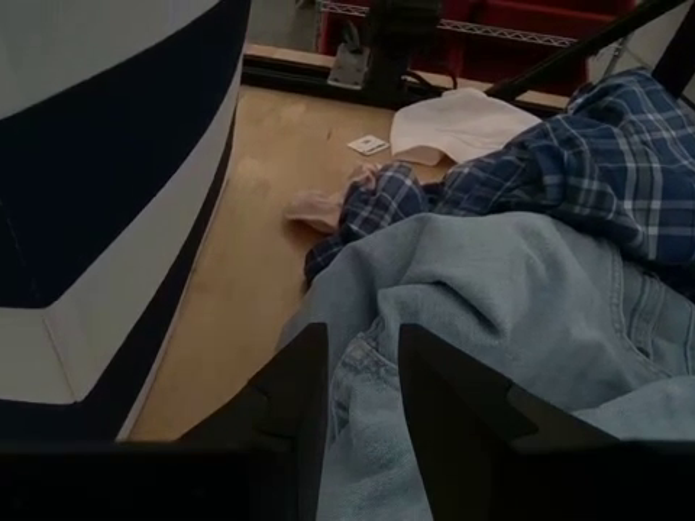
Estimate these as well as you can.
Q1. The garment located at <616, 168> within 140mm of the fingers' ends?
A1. No

